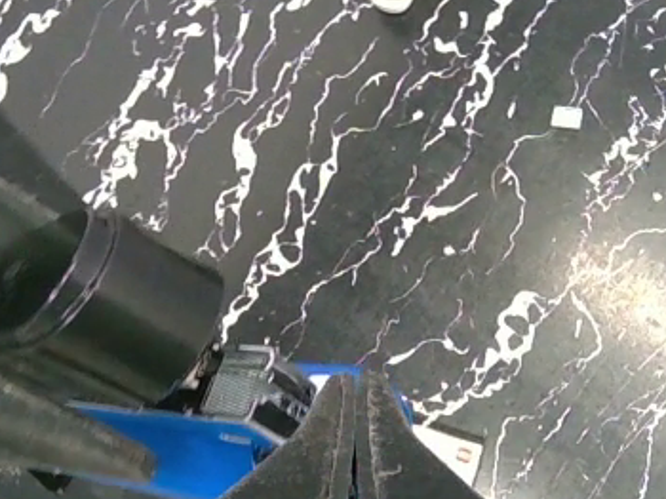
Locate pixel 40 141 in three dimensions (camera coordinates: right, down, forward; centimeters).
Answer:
(-22.0, -8.0, 57.6)

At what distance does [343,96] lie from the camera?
50.4cm

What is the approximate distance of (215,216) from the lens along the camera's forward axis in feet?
1.705

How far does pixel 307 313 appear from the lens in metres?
0.488

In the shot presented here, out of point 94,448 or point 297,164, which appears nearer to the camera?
point 94,448

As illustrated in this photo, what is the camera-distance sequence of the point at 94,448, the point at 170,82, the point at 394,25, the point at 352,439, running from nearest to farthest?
the point at 352,439
the point at 94,448
the point at 394,25
the point at 170,82

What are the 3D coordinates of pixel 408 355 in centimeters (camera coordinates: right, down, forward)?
(4.7, 6.6, 46.3)

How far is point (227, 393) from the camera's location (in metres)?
0.141

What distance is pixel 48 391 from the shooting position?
138 mm

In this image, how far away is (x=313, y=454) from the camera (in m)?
0.099

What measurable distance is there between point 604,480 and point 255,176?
0.294 meters

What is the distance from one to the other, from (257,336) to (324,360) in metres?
0.050

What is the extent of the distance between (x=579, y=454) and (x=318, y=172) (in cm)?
24.1

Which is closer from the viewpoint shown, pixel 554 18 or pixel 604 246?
pixel 604 246

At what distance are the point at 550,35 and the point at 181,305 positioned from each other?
1.334 ft

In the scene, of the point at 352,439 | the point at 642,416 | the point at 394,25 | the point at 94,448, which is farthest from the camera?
the point at 394,25

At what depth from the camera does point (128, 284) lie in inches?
4.64

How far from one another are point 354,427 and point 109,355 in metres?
0.041

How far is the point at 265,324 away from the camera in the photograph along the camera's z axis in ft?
1.627

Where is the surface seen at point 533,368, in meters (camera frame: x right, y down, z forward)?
(0.120, 0.071, 0.437)

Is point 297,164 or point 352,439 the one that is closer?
point 352,439

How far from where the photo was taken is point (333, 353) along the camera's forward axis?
0.478m

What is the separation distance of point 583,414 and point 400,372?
112mm
